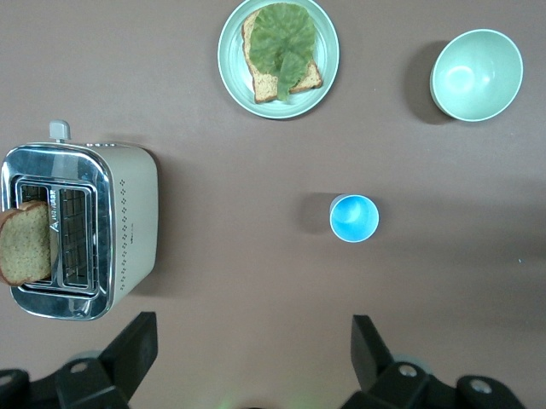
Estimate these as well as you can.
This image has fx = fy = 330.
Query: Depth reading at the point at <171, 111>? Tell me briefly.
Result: Somewhere near 58.5 cm.
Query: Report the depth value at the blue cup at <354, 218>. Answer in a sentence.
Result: The depth is 59.5 cm.
